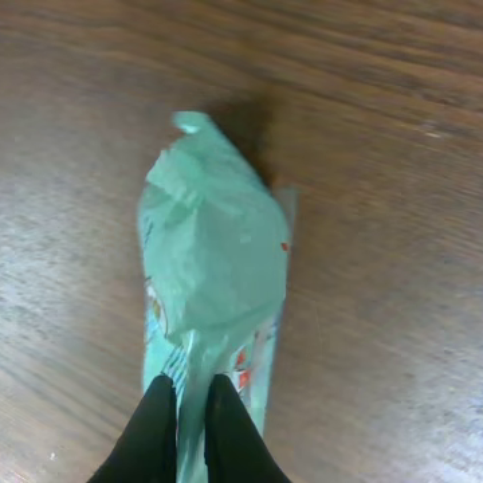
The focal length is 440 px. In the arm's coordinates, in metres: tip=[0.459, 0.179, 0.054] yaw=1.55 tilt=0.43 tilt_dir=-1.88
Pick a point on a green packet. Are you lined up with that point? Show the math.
Green packet: at (215, 232)
Spot straight below the gripper: (256, 292)
Gap right in the picture ≈ -0.002 m
Gap up in the picture ≈ 0.031 m
Picture right, in the arm's axes = (cos(yaw), sin(yaw)) = (cos(1.55), sin(1.55)) = (0.021, 1.000)
Picture up, in the arm's axes = (-sin(yaw), cos(yaw)) = (-1.000, 0.021)
Move = gap right × picture right + gap up × picture up = -0.002 × (0.021, 1.000) + 0.031 × (-1.000, 0.021) = (-0.031, -0.001) m
Target = tip + move = (0.459, 0.179) + (-0.031, -0.001) = (0.428, 0.178) m
Distance to move = √((-0.031)² + (-0.001)²) = 0.031 m
Lined up (within 0.02 m)? 0.031 ≥ 0.02, so no
